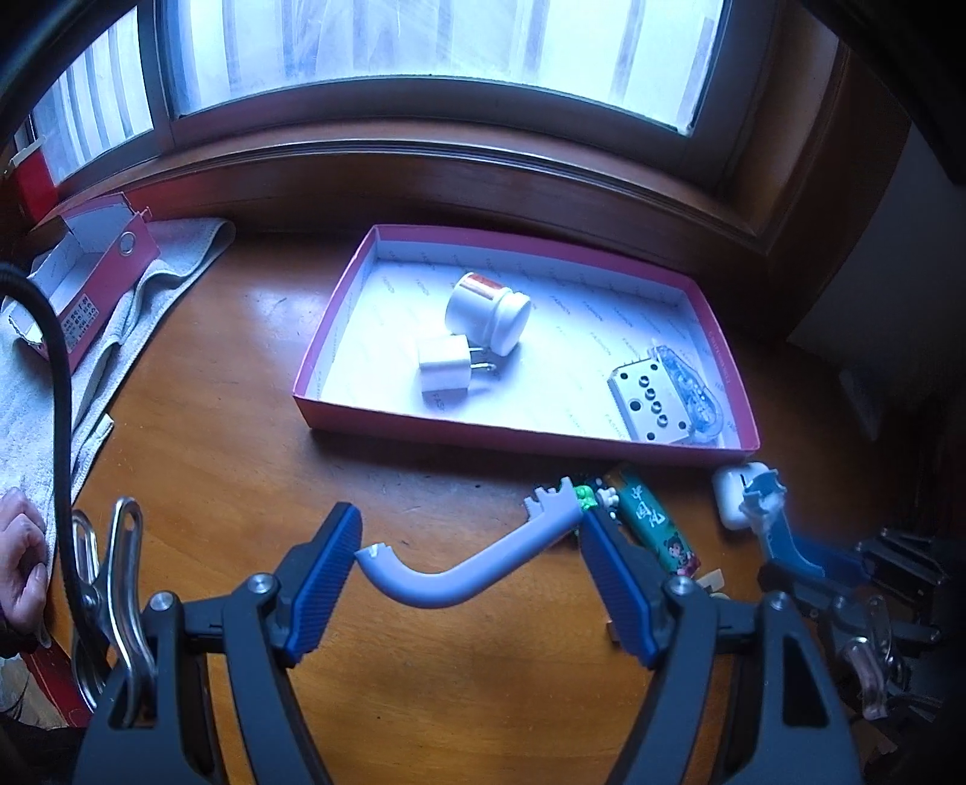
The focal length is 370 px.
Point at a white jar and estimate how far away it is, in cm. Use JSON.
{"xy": [484, 311], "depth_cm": 20.6}
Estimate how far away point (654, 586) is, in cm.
7.1
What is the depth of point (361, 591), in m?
0.156
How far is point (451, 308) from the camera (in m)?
0.213
